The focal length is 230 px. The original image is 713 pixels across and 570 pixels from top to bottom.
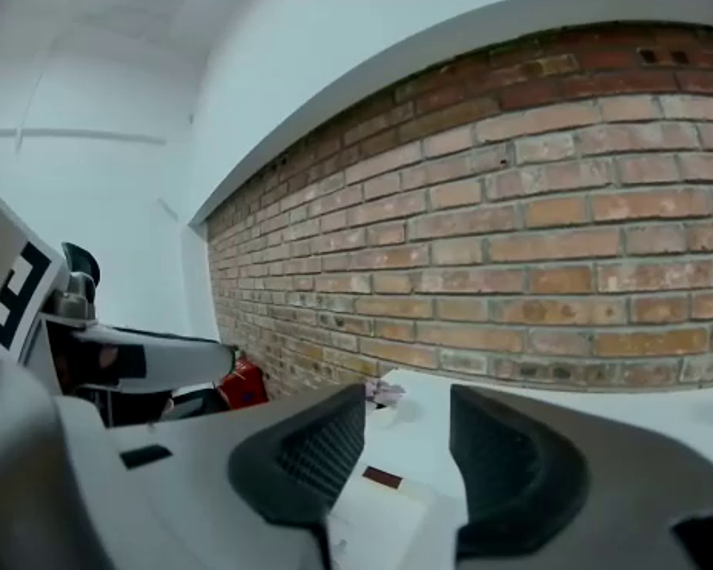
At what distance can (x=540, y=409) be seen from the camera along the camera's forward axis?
0.187 feet

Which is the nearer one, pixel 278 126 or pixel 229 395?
pixel 278 126

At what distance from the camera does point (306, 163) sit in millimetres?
720

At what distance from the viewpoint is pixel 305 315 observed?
80.6cm

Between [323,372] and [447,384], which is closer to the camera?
[447,384]

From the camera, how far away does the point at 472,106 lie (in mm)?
347

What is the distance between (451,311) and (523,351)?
0.161 meters

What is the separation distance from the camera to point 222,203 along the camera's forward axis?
53.28 inches

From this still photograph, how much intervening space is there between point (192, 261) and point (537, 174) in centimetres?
203.5

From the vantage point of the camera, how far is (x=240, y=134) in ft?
2.475

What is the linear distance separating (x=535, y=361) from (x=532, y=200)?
0.964ft

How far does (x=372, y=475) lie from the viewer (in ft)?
0.621

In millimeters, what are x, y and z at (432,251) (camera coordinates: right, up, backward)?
(154, 70, -453)

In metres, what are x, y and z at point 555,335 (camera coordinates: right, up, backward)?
(0.336, -0.095, -0.305)

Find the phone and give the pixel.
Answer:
(378,529)

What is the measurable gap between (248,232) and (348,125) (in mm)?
729

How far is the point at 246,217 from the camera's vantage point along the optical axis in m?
1.086

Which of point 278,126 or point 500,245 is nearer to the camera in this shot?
point 500,245
